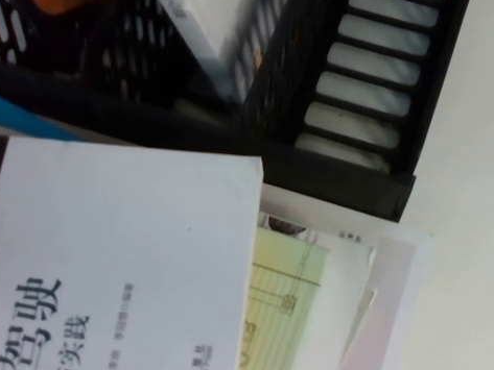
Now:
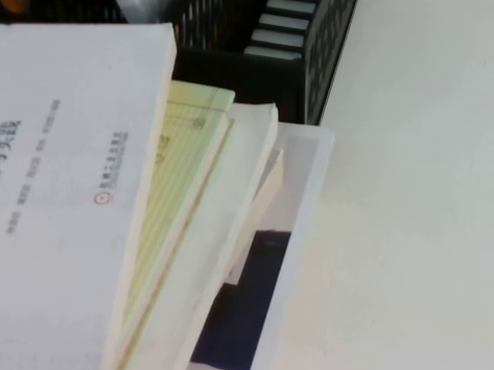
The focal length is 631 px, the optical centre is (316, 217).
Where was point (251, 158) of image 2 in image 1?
[343, 321]
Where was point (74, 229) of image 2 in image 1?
out of view
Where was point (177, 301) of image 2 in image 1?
out of view
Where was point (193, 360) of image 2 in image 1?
out of view
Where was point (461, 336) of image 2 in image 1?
out of view
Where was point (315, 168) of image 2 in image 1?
[409, 287]
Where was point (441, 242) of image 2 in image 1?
out of view
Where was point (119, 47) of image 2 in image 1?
[199, 194]
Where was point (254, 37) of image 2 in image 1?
[341, 27]
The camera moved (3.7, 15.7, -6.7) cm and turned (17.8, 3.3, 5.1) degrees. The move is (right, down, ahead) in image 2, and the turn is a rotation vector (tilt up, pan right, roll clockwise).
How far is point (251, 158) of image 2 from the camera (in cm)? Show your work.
Match in image 1: (343, 321)
Lens distortion: small
With the camera's turn undone = (343, 321) rotated by (-17.8, -3.3, -5.1) degrees = (327, 539)
Disparity in y = 539 - 158 = 381 px
Pixels from centre = 539 - 217 = 322 px
Depth = (focal length * move down - pixels from centre * move ahead) / disparity = (631 * 15.7 - 322 * (-6.7)) / 381 = (9906.7 - (-2157.4)) / 381 = 12064.1 / 381 = 31.7 cm
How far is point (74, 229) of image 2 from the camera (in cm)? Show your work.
Match in image 1: out of view, so can't triangulate
Depth by eye: about 24.0 cm
